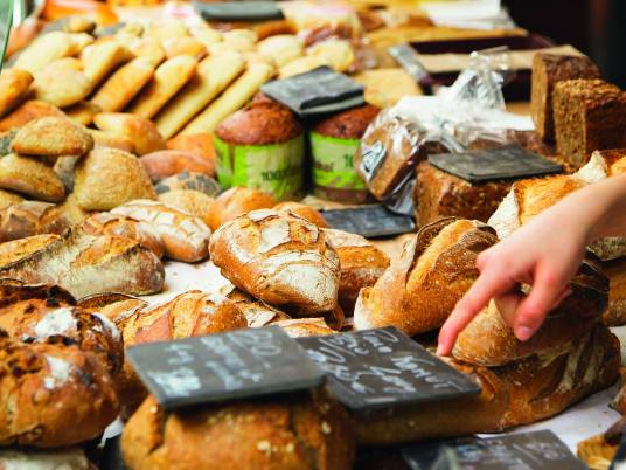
**What distance separates the dark rye bread at (242, 453) from the bread loaf at (503, 394)? Reply in plain English.**
~30 centimeters

**Depth to the bread loaf at (503, 394), please. Reply in plain English.**
It's roughly 157 centimeters from the lens.

